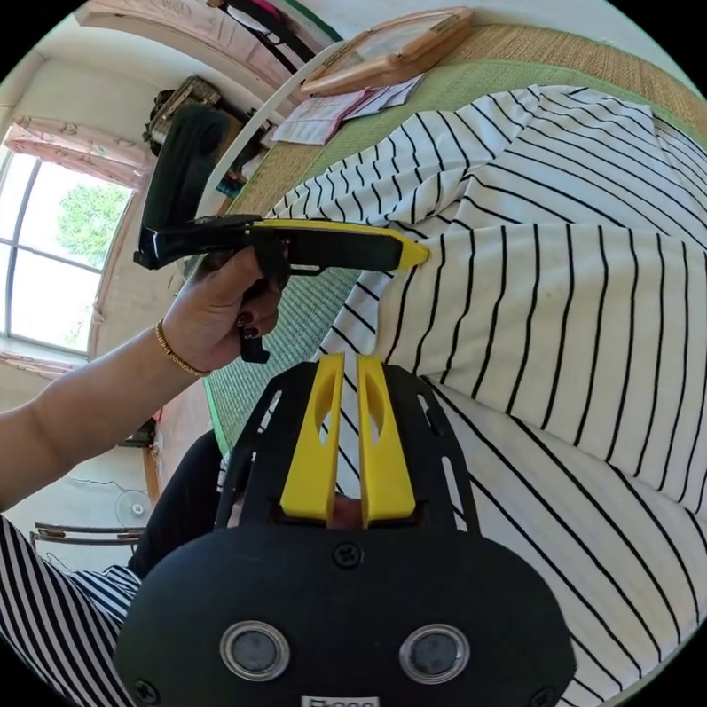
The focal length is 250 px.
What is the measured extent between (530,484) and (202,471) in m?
0.535

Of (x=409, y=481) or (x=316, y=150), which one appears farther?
(x=316, y=150)

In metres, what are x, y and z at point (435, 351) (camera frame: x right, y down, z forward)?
(0.077, -0.002, 0.226)

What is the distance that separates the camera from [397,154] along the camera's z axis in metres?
0.299

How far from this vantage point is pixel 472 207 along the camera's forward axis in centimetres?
22.3

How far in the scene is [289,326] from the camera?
0.376m

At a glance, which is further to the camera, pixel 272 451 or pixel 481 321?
pixel 481 321

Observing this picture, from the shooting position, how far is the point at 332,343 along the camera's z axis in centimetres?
31.4

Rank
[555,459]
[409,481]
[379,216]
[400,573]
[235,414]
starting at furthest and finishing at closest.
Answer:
1. [235,414]
2. [379,216]
3. [555,459]
4. [409,481]
5. [400,573]

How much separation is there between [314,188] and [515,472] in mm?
515

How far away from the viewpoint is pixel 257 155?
162.3cm

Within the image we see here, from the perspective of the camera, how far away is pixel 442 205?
23.9cm

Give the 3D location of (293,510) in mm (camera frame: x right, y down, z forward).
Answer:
(-16, 41, 57)

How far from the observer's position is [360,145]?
14.49 inches

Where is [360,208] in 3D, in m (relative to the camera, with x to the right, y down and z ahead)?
(0.011, -0.205, 0.320)

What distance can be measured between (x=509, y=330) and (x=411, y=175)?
0.234 meters

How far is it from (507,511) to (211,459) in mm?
497

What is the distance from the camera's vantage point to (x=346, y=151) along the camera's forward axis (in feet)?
1.276

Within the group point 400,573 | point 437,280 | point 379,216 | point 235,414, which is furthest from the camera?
point 235,414

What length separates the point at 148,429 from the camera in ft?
9.409

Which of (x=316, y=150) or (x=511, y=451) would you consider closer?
(x=511, y=451)

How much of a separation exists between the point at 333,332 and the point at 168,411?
128.99 inches

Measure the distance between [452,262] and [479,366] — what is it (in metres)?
0.102
